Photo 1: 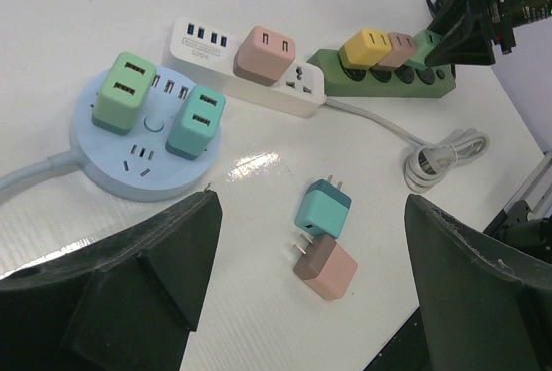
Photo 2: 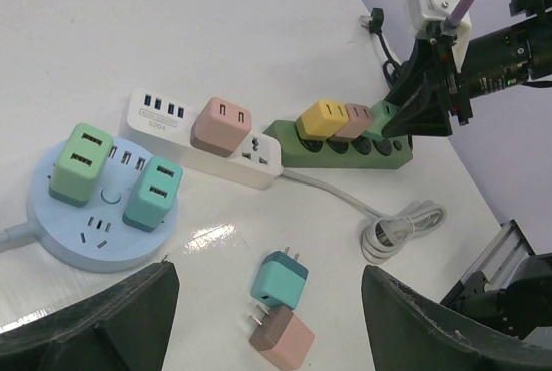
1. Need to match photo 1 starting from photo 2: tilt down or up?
down
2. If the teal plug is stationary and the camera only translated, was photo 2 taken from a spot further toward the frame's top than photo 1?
yes
